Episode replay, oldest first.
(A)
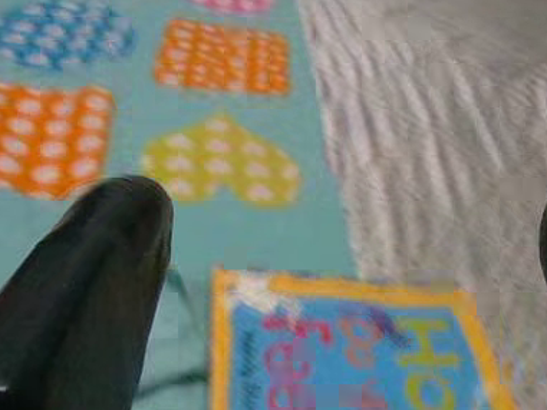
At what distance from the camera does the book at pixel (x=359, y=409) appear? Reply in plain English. It's 337 millimetres away.
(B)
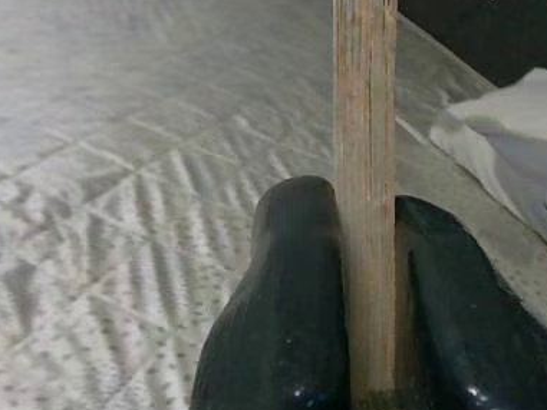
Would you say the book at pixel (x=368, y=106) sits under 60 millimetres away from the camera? Nope
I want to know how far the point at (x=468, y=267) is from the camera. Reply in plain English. Maybe 71 millimetres.
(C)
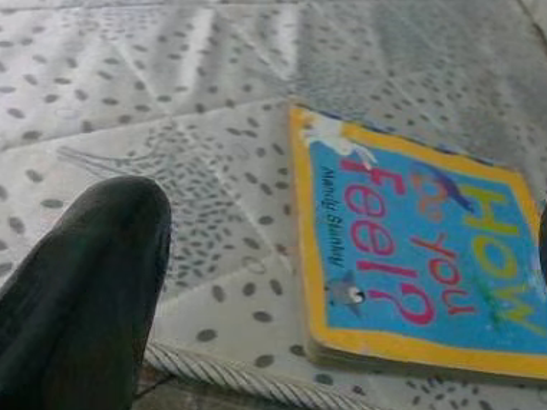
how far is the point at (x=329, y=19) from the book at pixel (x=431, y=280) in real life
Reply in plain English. Around 263 millimetres.
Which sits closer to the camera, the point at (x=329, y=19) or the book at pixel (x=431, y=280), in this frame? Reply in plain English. It's the book at pixel (x=431, y=280).
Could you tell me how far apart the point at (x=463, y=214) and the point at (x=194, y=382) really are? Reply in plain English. Close to 212 millimetres.
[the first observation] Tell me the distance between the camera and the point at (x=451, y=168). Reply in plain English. I'd say 551 millimetres.
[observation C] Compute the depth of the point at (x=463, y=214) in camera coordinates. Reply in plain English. Maybe 373 millimetres.
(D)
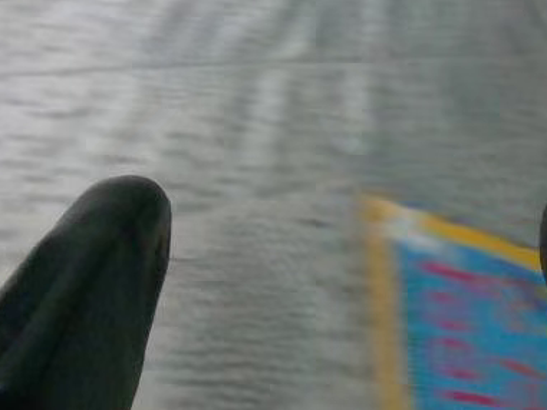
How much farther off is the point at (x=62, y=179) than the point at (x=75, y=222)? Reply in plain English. Depth difference is 195 millimetres.
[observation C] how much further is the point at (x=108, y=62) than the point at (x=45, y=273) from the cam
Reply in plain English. The gap is 278 millimetres.
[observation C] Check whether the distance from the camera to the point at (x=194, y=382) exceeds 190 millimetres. Yep
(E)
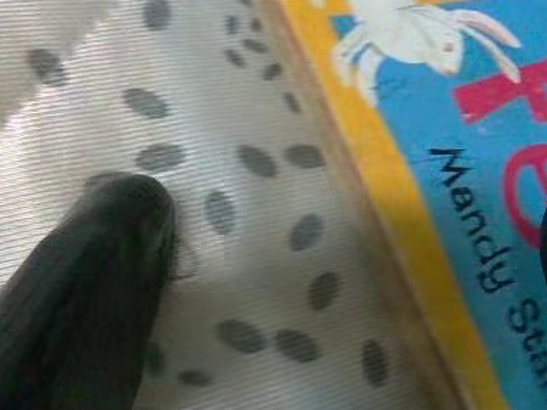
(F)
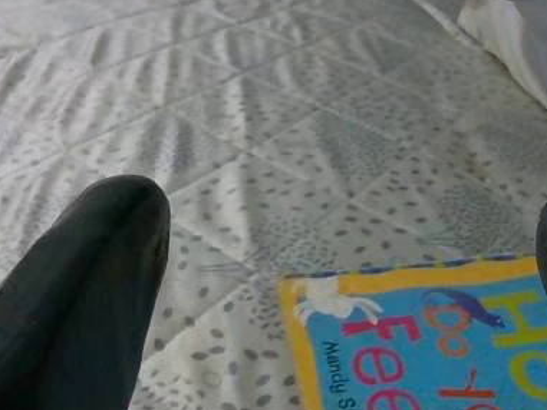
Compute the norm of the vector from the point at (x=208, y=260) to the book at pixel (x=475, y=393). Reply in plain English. Approximately 182 millimetres.
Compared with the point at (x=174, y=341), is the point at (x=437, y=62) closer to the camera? Nope
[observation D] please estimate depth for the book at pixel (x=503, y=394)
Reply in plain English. I'd estimate 291 millimetres.
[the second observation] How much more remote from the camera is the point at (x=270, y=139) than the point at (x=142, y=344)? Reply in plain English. Just about 335 millimetres.
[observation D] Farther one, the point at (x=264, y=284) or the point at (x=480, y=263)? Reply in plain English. It would be the point at (x=480, y=263).
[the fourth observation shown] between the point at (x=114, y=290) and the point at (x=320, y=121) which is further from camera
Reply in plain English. The farther one is the point at (x=320, y=121).
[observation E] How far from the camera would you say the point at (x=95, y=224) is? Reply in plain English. Estimated at 81 millimetres.
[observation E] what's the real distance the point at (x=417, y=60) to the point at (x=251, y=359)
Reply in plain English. Roughly 66 millimetres in a straight line.
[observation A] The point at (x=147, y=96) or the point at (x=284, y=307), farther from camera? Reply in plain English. the point at (x=147, y=96)
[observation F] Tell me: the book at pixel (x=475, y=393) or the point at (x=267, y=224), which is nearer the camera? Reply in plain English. The nearer one is the book at pixel (x=475, y=393).
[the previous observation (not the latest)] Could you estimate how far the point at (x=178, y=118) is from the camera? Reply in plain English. Roughly 106 millimetres.
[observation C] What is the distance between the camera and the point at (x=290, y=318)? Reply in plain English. That's 280 millimetres.
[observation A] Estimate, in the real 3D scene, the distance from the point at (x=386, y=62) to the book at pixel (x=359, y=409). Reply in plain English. Roughly 463 millimetres.
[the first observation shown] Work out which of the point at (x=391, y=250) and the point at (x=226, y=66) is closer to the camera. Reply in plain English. Pretty sure it's the point at (x=391, y=250).
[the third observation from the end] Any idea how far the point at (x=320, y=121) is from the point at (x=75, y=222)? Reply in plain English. I get 313 millimetres.
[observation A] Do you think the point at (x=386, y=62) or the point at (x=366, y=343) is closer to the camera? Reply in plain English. The point at (x=366, y=343) is closer.
